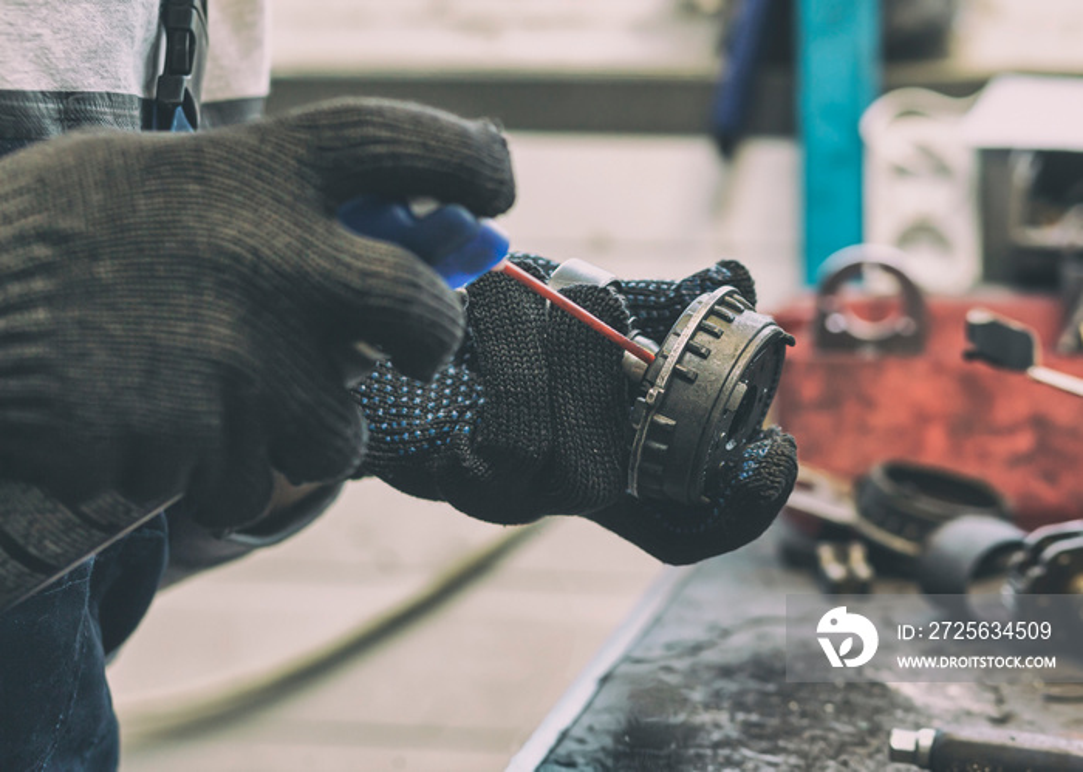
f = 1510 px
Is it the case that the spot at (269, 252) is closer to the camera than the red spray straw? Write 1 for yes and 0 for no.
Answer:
1
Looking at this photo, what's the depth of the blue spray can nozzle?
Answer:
About 48.0 cm
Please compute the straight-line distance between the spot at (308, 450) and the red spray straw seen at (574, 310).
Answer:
About 11.8 cm
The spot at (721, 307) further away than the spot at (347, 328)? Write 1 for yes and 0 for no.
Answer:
1
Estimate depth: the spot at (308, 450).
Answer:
About 48.1 cm
